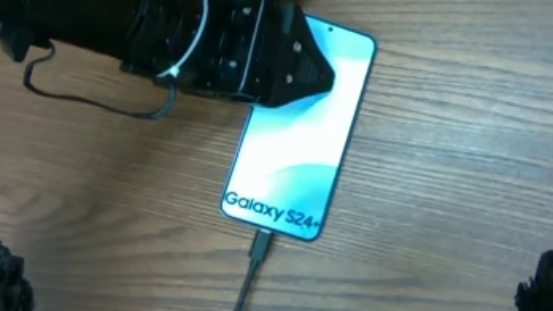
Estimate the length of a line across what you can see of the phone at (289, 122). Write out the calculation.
True size: about 7.8 cm
Edges: (251, 110), (346, 141)
Apparent size = sqrt((346 - 251)^2 + (141 - 110)^2) = 100 px
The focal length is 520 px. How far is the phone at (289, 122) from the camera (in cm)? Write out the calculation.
Depth = focal length * true size / apparent size = 520 * 7.8 / 100 = 40.6 cm
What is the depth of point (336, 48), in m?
0.39
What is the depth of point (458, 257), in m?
0.35
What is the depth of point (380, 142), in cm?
38.1
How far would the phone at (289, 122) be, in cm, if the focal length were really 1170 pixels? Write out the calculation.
Depth = focal length * true size / apparent size = 1170 * 7.8 / 100 = 91.3 cm
